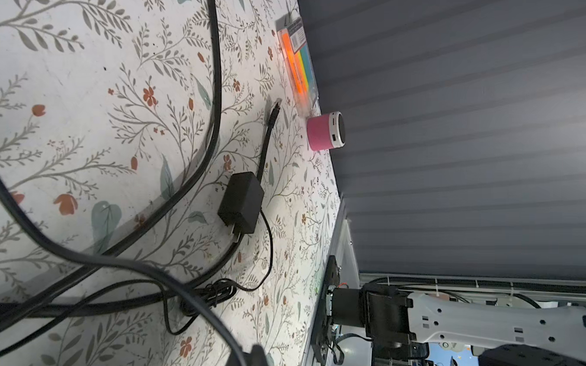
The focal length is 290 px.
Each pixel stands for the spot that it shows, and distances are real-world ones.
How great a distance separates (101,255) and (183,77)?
15.4 centimetres

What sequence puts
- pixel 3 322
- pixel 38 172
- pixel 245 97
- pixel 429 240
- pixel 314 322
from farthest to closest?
pixel 429 240 → pixel 314 322 → pixel 245 97 → pixel 38 172 → pixel 3 322

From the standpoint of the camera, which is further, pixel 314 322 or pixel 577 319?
pixel 314 322

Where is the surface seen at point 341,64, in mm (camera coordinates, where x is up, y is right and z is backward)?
(235, 97, -659)

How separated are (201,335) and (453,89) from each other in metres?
0.626

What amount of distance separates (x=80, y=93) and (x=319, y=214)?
48.5 cm

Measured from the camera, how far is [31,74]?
0.130 m

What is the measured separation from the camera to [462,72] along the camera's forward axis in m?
0.619

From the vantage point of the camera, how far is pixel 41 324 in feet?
0.400

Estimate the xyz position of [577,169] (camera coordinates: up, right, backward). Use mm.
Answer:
(22, 534, -655)

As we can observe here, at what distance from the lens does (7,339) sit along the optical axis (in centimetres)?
10.9

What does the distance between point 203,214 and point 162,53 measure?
129mm

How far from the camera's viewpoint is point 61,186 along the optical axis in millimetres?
138

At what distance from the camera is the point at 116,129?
0.175 meters

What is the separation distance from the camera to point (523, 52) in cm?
58.5

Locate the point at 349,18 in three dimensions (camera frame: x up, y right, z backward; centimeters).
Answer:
(30.3, 10.6, -61.7)

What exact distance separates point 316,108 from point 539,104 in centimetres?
39.4

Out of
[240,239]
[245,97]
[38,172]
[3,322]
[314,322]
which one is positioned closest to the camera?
[3,322]

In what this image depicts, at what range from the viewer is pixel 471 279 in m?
0.842

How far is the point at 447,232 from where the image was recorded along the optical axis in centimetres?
78.9

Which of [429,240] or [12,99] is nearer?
[12,99]

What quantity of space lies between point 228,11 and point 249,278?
0.920 feet
